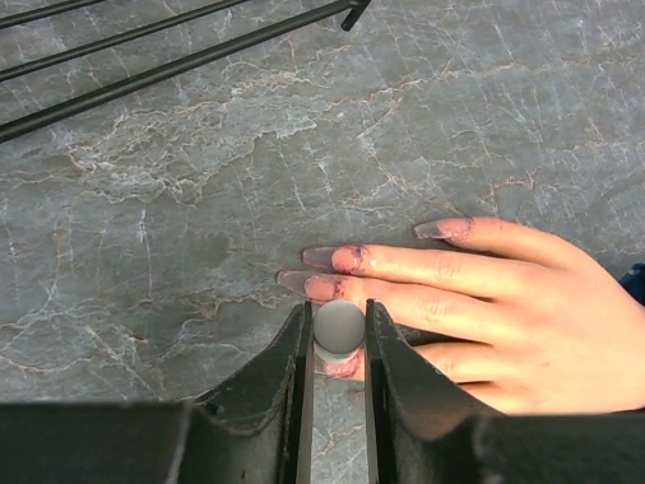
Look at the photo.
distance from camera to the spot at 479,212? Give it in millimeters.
248 mm or so.
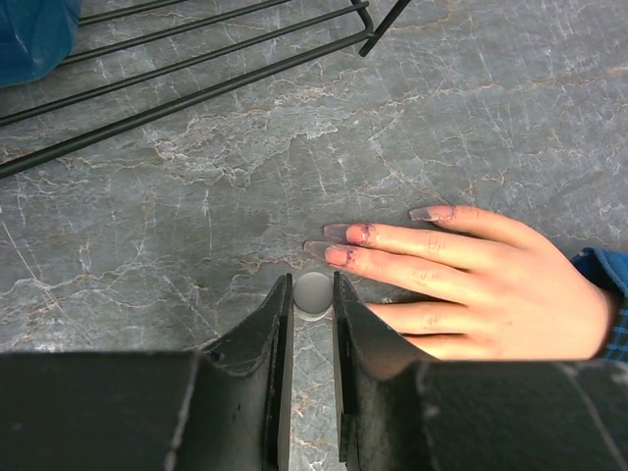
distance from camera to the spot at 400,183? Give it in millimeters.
230 mm or so.
